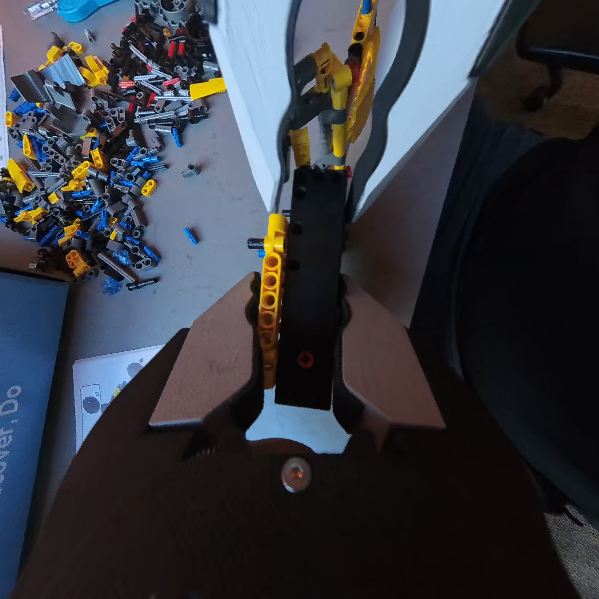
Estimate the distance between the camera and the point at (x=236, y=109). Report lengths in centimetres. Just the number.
8.7
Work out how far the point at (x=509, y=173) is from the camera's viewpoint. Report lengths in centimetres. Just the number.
26.9
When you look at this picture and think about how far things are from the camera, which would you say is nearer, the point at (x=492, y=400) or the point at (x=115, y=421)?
point at (x=115, y=421)
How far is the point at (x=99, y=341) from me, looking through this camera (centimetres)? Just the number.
22.0
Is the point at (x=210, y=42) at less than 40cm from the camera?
yes
